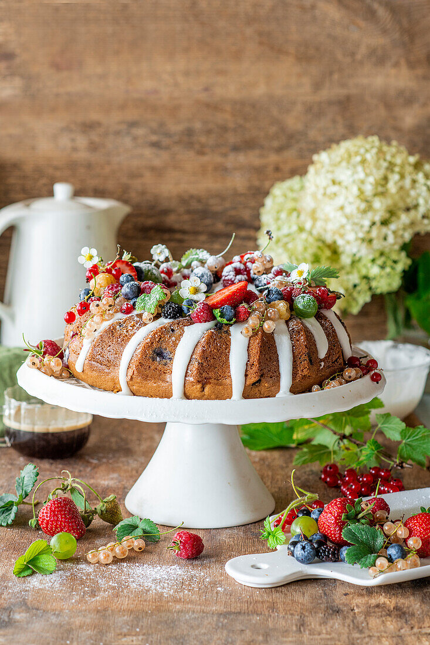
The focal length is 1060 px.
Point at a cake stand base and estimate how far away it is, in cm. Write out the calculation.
Location: (200, 479)
Edges: (138, 478), (262, 482)
Span in pixels = √((262 − 138)² + (482 − 478)²) = 124 px
Physical span ≈ 10.3 cm
Distance from the camera = focal length × physical span / span in pixels = 1060 × 10.3 / 124 = 88.0 cm
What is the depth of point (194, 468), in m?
0.88
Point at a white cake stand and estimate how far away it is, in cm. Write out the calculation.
Location: (197, 445)
Edges: (19, 384), (381, 391)
Span in pixels = √((381 − 19)² + (391 − 384)²) = 362 px
Physical span ≈ 29.7 cm
Distance from the camera = focal length × physical span / span in pixels = 1060 × 29.7 / 362 = 87.0 cm
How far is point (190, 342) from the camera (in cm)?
80.9
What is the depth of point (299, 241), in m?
1.12
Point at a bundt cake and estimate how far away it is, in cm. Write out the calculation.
Location: (204, 328)
Edges: (66, 323), (347, 333)
Span in pixels = √((347 − 66)² + (333 − 323)²) = 281 px
Physical span ≈ 22.0 cm
Distance from the camera = focal length × physical span / span in pixels = 1060 × 22.0 / 281 = 83.0 cm
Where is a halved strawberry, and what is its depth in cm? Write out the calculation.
Location: (229, 295)
Edges: (207, 304), (247, 287)
Span in pixels = √((247 − 207)² + (304 − 287)²) = 43 px
Physical span ≈ 3.3 cm
Distance from the camera = focal length × physical span / span in pixels = 1060 × 3.3 / 43 = 81.3 cm
